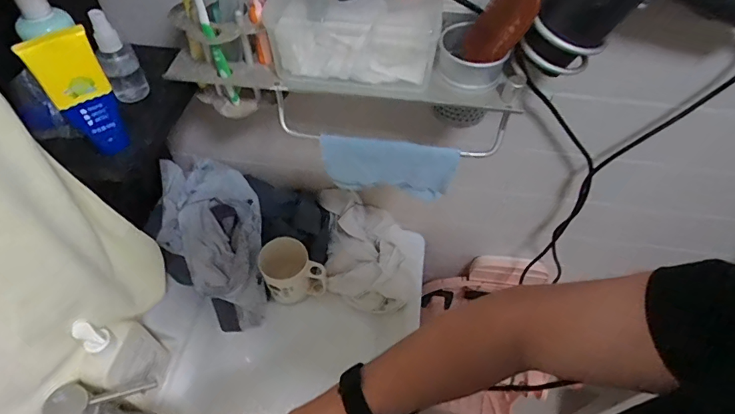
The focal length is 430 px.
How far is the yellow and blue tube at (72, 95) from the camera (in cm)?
40.0
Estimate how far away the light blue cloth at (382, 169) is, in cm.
51.2
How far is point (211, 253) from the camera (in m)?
0.663
